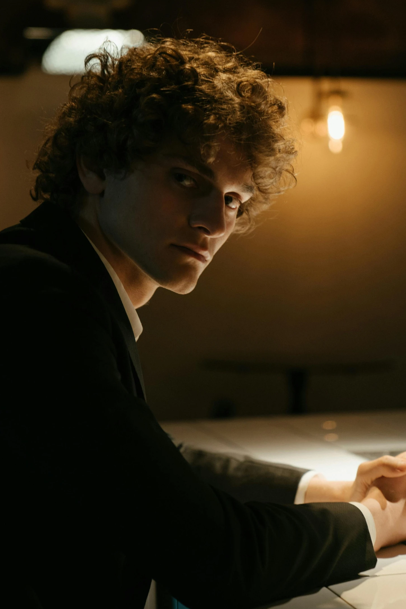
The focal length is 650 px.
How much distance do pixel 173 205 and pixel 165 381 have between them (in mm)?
4215

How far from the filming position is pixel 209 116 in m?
1.27

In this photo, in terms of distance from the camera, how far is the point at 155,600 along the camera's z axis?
52.2 inches

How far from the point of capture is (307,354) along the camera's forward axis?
562 cm

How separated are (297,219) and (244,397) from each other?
1587 mm

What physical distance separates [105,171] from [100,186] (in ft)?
0.11

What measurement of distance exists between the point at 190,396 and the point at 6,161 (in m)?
2.39

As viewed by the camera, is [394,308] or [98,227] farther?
[394,308]

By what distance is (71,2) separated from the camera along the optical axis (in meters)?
3.73

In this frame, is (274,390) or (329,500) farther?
(274,390)

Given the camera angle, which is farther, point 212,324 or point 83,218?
point 212,324

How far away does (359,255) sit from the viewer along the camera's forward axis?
563 cm

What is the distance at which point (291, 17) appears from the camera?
14.6 feet

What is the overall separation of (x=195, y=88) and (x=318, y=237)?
438cm

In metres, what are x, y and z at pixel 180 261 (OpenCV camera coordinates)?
(-0.05, -0.09, 1.29)

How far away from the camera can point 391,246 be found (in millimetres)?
5626

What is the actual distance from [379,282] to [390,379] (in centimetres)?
86

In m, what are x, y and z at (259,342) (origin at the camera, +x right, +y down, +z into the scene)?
(0.49, 0.33, 5.56)

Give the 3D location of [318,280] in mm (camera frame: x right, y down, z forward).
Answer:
(1006, -208, 5608)

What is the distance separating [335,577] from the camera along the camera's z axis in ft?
3.58

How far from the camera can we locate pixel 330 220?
558cm
